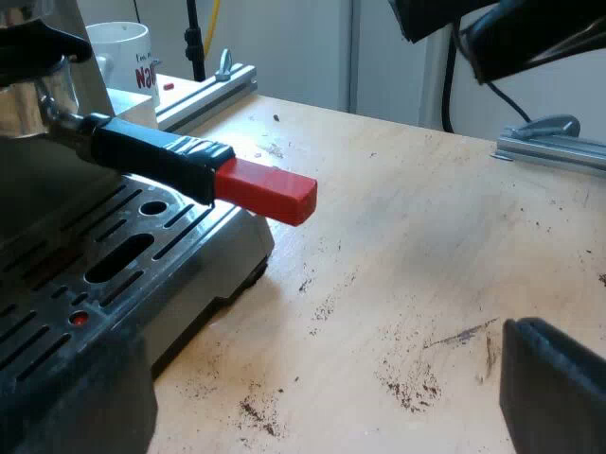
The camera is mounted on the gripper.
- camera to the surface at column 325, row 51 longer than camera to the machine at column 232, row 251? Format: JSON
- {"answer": true}
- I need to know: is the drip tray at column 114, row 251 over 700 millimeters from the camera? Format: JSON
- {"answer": false}
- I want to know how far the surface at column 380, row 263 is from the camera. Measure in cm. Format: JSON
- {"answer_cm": 46.0}
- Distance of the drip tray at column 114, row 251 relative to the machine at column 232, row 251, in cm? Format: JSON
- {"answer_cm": 7.8}
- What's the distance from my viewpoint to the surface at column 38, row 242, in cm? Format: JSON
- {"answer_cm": 38.6}
